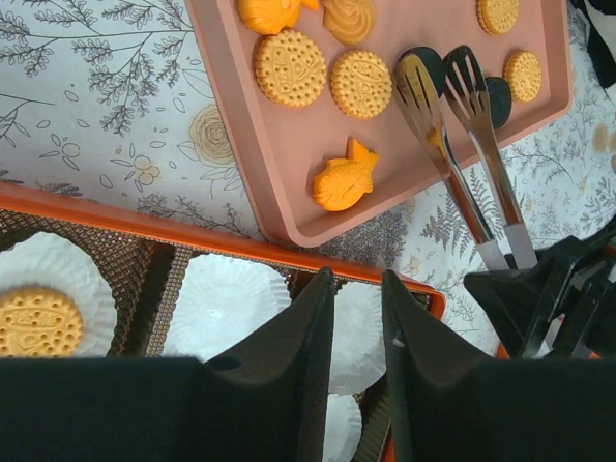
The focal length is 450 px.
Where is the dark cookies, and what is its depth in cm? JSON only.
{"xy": [500, 100], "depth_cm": 40.1}
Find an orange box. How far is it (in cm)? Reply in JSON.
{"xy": [132, 225], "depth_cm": 22.2}
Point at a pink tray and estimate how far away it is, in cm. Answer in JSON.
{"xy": [422, 7], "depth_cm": 35.0}
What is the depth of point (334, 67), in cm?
30.6
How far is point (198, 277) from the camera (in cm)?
29.0
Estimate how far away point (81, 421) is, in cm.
3.1
